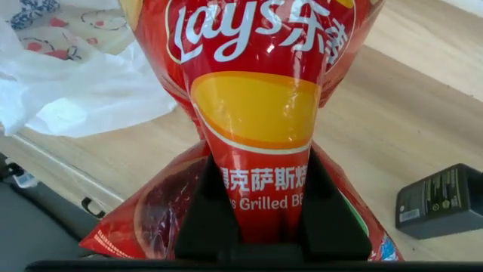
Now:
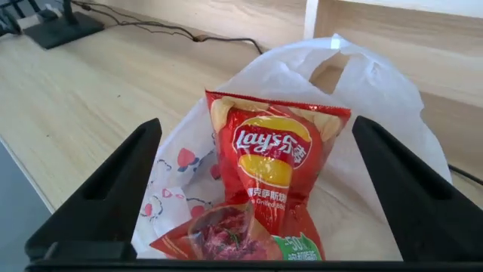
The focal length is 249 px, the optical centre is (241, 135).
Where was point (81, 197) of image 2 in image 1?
on the gripper
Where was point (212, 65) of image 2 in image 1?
out of view
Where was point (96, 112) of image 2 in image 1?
out of view
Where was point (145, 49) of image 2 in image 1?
out of view
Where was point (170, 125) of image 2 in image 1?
out of view
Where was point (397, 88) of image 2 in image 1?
out of view
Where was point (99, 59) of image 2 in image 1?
out of view
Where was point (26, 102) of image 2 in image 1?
out of view
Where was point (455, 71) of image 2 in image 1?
out of view
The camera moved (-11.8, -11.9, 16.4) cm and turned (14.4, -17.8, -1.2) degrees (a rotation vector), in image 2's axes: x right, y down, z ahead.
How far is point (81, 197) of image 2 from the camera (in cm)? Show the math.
In image 1: it moves with the camera, so can't triangulate
Depth ≈ 7.3 cm
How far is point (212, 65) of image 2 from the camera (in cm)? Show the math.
In image 1: out of view, so can't triangulate
Depth ≈ 55.4 cm
